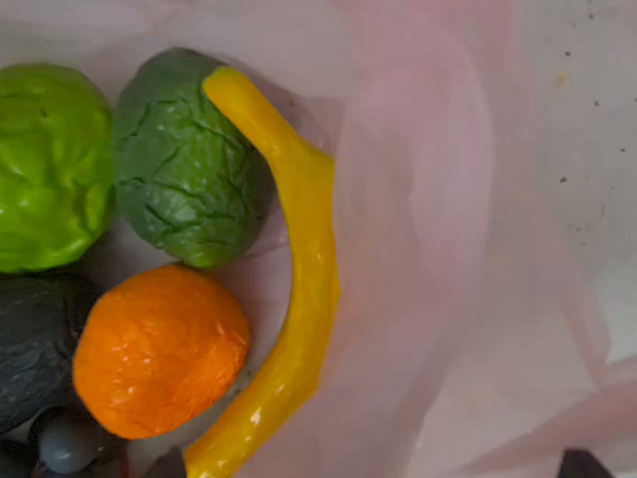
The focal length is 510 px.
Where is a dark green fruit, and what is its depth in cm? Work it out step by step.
Pixel: (191, 171)
Edges: (116, 193), (242, 135)
Span in pixels = sqrt((242 - 116)**2 + (193 - 135)**2) = 139 px
Physical span ~ 4.5 cm
Depth = focal length * physical span / span in pixels = 510 * 4.5 / 139 = 16.5 cm
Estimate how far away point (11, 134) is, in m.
0.16
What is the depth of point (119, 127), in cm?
16.8
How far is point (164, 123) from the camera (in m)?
0.16
